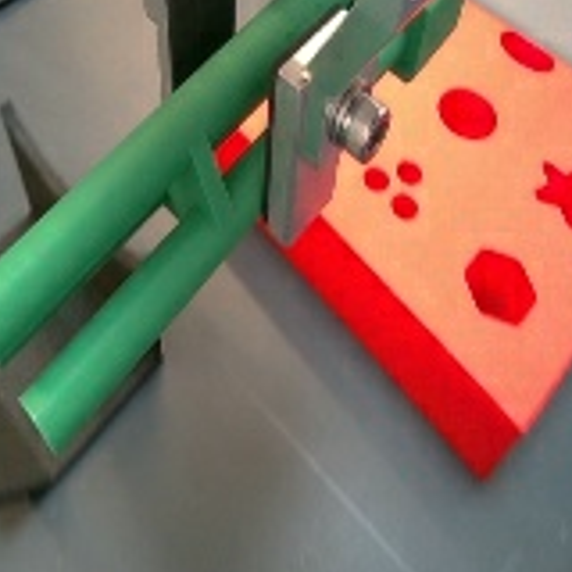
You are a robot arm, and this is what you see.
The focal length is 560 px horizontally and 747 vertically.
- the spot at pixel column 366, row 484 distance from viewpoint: 0.30 m
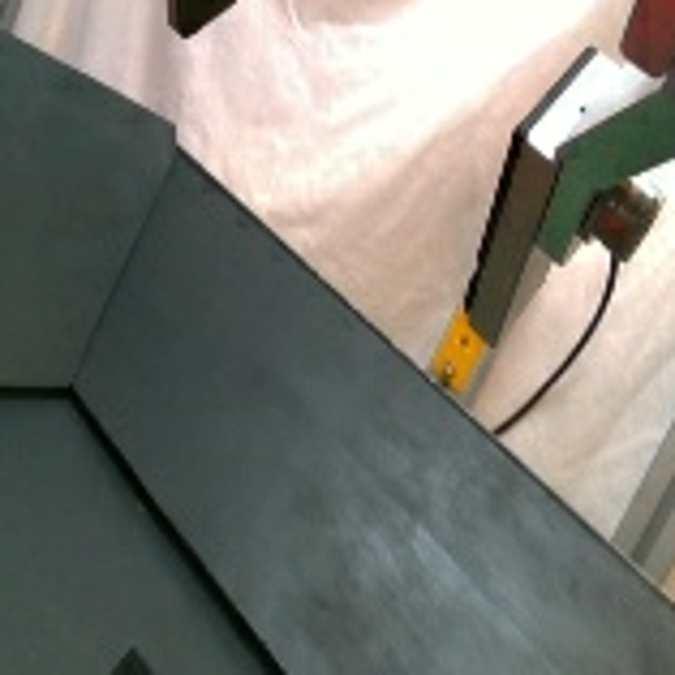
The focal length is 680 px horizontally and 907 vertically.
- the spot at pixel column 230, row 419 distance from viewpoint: 0.50 m
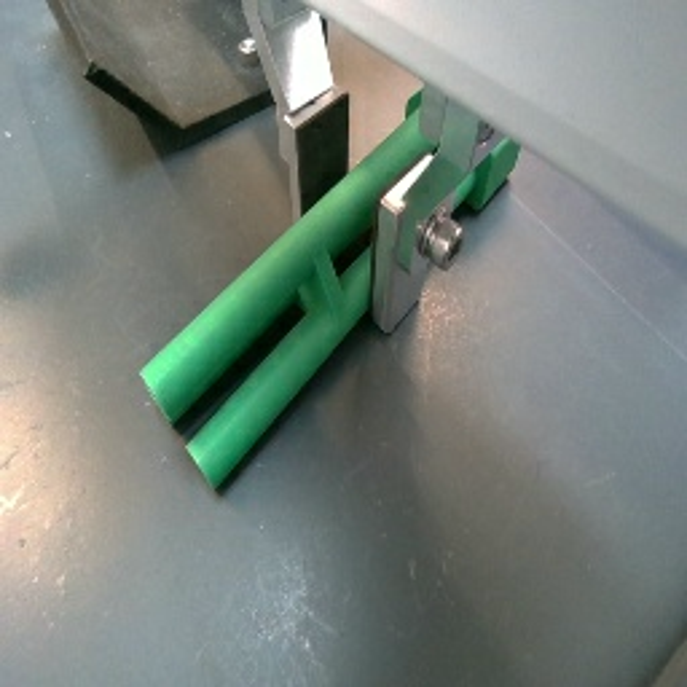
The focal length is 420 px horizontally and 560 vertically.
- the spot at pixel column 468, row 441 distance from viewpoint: 0.12 m
